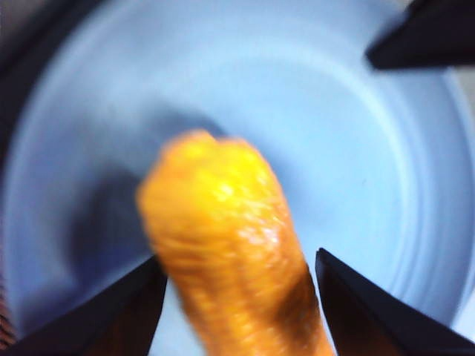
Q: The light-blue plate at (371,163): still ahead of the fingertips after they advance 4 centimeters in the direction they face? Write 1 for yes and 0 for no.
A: 1
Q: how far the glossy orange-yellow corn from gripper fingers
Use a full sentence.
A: The glossy orange-yellow corn sits 2.7 centimeters from the gripper's fingertips.
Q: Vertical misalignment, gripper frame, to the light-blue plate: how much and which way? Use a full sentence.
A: The TCP, moving up or down in the tool frame to center on the light-blue plate, needs to go 1.0 centimeters up.
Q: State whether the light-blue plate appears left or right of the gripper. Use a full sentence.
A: Relative to my fingers, the light-blue plate is on my right.
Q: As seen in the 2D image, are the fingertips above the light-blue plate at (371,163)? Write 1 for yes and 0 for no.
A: 0.
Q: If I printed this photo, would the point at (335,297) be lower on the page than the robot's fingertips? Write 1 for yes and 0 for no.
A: 1.
